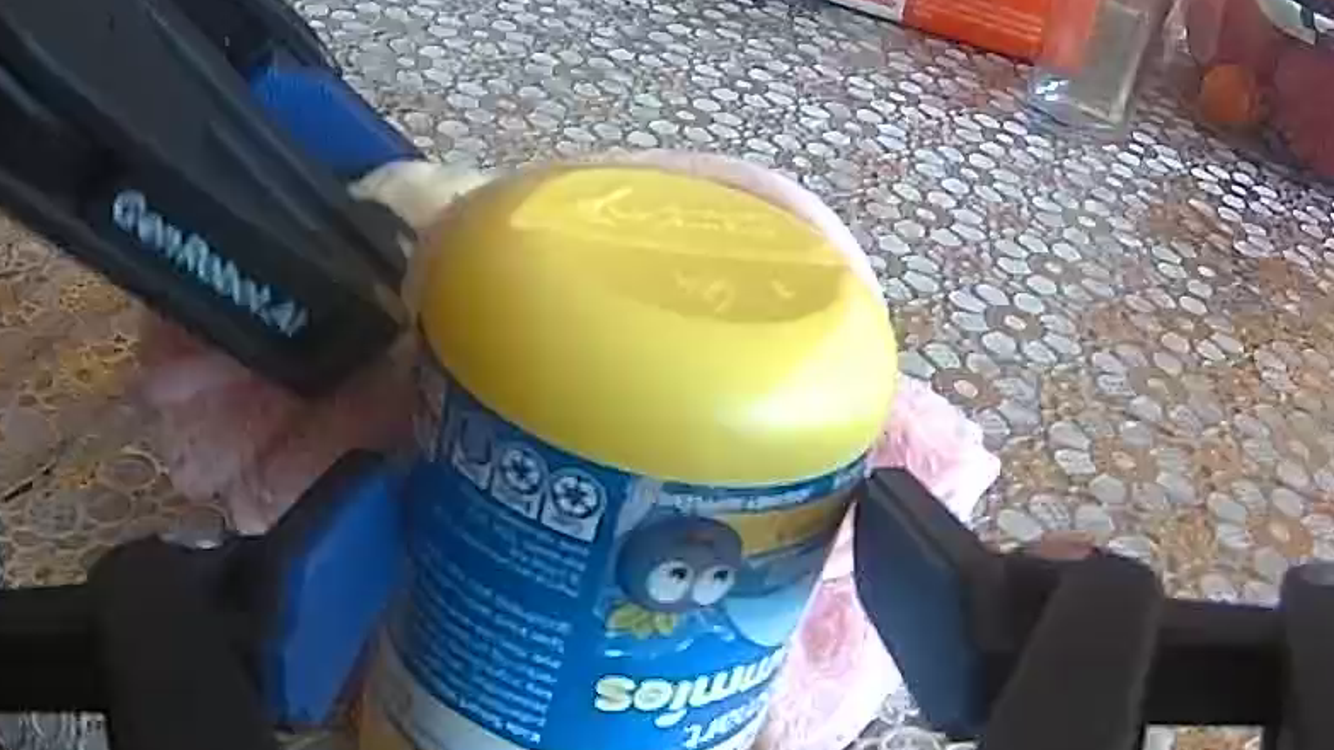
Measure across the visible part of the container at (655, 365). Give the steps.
Actual size ≈ 4.4 cm
Edges: (411, 484), (831, 537)
Size in the image = √((831 − 411)² + (537 − 484)²) = 423 px
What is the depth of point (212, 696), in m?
0.068
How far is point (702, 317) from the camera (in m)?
0.119
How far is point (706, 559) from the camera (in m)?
0.121
